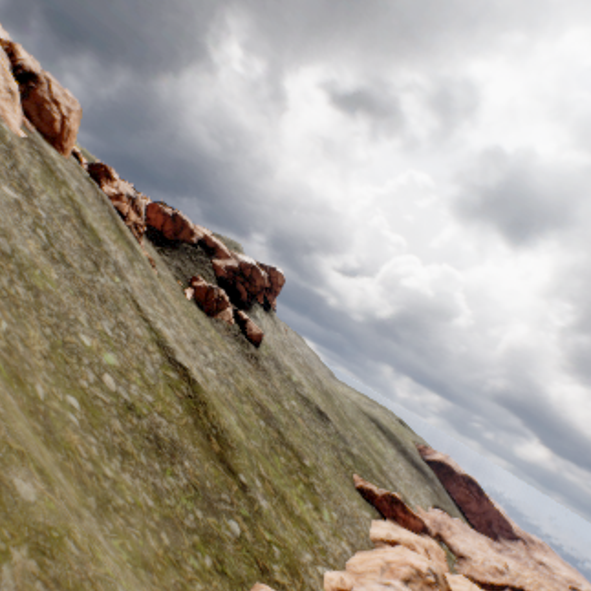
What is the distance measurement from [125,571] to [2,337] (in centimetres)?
1313

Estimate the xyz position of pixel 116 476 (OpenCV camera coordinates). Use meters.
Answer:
(-9.82, 9.87, 30.85)

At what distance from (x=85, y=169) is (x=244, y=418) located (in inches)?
1384

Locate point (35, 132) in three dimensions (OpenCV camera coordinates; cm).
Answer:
(-2567, -1586, 5683)

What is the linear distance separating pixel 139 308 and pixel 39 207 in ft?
38.2

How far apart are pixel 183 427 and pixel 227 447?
212 inches

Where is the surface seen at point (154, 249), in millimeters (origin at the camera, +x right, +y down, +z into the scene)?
(-19520, -6096, 79327)

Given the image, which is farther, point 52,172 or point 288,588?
point 52,172

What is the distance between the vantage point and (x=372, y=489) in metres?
76.8

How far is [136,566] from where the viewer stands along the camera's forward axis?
25861 mm

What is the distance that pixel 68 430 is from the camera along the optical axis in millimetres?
28935

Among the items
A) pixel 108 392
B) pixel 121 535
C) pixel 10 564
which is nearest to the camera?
pixel 10 564

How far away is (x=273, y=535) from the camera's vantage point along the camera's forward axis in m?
43.5

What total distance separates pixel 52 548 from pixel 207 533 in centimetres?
2064

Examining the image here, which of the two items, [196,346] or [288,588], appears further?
[196,346]

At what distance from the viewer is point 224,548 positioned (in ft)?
120

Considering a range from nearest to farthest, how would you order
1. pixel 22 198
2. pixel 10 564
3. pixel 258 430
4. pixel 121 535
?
pixel 10 564, pixel 121 535, pixel 22 198, pixel 258 430

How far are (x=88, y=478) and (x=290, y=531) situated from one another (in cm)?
2413

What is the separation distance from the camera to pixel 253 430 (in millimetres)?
59343

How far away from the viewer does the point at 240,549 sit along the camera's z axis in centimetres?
3807

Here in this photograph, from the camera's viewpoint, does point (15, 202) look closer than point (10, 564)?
No

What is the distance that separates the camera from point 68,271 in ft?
140

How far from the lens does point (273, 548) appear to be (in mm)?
41850
